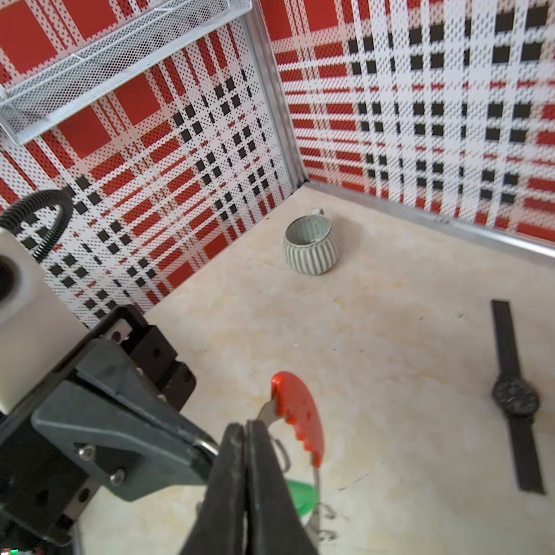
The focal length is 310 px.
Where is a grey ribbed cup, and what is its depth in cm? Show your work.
Position in the image: (321, 259)
Endpoints: (300, 218), (319, 274)
Apparent size = sqrt((319 - 300)**2 + (274 - 218)**2) = 59 px
Physical size ~ 10.8 cm
Distance = focal length * physical size / apparent size = 310 * 10.8 / 59 = 56.7 cm
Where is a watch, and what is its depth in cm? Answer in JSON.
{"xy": [515, 396], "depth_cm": 34.3}
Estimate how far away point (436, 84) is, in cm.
47.0
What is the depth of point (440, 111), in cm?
49.2
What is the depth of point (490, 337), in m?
0.400
